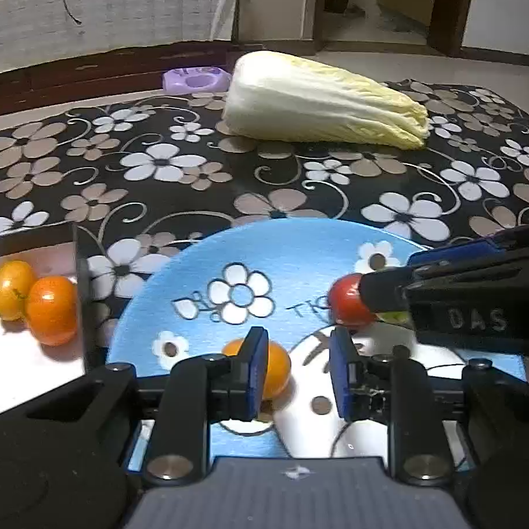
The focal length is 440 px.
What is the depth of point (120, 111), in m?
0.463
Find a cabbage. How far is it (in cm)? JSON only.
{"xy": [288, 99], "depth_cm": 37.6}
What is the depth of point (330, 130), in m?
0.406
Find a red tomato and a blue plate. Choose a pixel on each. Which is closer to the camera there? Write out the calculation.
Red tomato: pixel (346, 306), depth ~ 23.1 cm
Blue plate: pixel (269, 274), depth ~ 26.7 cm
Depths: 23.1 < 26.7
Answer: red tomato
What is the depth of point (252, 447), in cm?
18.7
